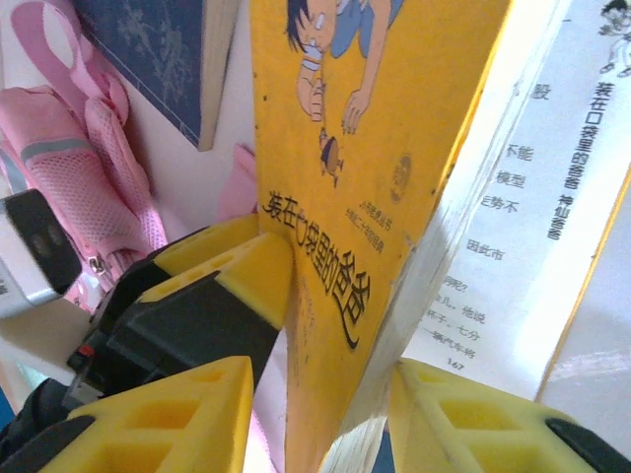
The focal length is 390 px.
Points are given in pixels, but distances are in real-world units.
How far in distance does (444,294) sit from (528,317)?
3.2 cm

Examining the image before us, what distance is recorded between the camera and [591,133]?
10.7cm

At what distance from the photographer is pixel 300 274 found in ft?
0.47

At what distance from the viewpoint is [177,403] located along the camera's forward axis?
0.07 meters

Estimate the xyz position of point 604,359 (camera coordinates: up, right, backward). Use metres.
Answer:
(-0.040, 0.095, -0.124)

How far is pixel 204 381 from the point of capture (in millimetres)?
78

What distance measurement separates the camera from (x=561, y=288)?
125 mm

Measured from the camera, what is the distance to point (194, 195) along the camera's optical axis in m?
0.26

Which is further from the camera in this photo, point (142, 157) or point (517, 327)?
point (142, 157)

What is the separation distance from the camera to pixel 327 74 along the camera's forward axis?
0.12 m

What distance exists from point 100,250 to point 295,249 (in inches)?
6.70

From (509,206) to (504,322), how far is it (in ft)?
0.15

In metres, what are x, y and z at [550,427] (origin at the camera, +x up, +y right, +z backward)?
(-0.031, 0.038, -0.061)

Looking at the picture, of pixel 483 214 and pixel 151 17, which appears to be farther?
pixel 151 17

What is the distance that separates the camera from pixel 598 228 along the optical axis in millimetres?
113

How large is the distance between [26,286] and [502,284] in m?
0.18

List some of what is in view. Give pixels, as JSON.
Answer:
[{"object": "raised yellow booklet", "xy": [355, 129]}]

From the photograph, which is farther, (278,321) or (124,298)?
(124,298)
